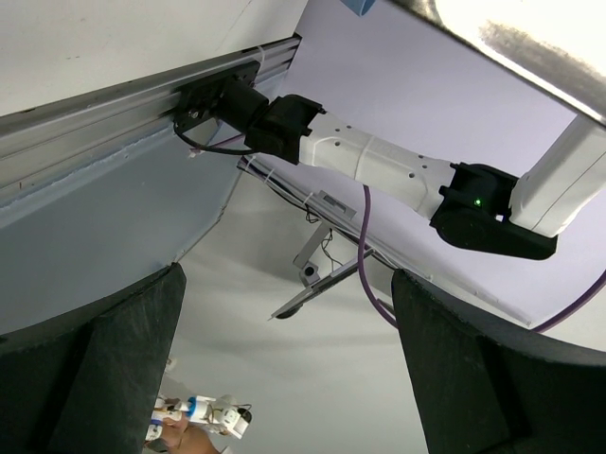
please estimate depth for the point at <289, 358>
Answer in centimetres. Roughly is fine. The depth is 150 centimetres.
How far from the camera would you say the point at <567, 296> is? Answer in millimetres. I'd estimate 891 millimetres.
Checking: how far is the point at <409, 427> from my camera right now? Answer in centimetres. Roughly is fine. Somewhere near 148 centimetres.
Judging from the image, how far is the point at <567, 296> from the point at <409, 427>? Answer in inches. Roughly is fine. I get 35 inches.
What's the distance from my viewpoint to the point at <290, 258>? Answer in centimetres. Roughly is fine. About 118 centimetres from the camera.
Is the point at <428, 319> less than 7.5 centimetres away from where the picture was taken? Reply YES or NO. NO.
